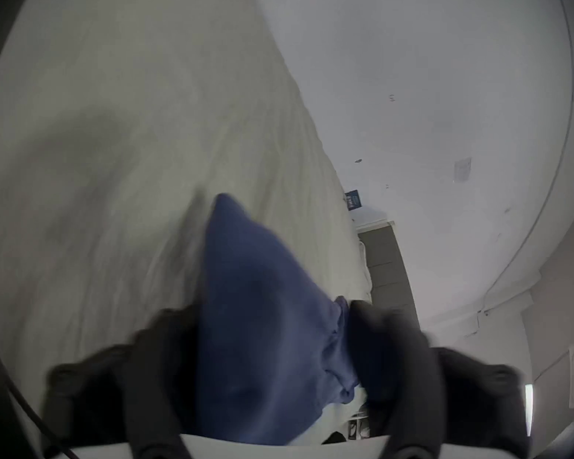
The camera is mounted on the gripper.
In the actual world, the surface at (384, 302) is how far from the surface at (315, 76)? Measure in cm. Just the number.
131.9

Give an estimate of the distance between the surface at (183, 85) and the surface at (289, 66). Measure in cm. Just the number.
98.6

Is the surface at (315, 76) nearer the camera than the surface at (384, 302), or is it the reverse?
surface at (315, 76)

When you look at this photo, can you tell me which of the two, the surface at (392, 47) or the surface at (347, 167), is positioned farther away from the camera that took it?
surface at (347, 167)

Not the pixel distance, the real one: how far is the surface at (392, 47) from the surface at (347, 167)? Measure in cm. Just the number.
77.1

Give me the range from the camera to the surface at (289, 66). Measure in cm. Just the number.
80.3

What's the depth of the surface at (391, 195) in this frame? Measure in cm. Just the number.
138.8

